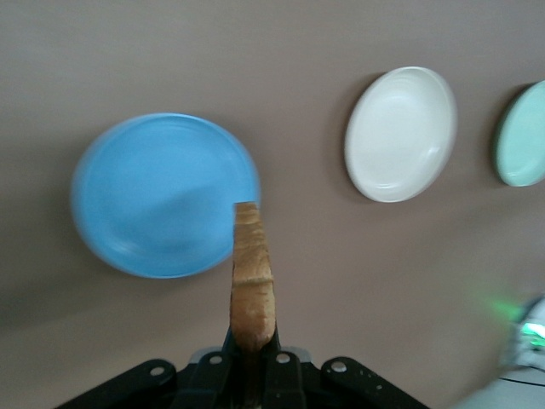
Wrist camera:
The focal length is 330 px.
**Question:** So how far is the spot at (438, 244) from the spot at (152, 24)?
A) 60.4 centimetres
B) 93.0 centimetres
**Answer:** A)

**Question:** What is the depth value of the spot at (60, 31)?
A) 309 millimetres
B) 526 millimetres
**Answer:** A)

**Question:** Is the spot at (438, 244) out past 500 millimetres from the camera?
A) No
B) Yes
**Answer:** B)

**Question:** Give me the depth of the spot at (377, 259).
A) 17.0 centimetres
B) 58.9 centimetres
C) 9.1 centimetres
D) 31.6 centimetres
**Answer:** B)

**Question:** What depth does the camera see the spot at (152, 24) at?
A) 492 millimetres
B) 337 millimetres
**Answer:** B)

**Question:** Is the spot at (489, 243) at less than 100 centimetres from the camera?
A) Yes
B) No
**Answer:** A)

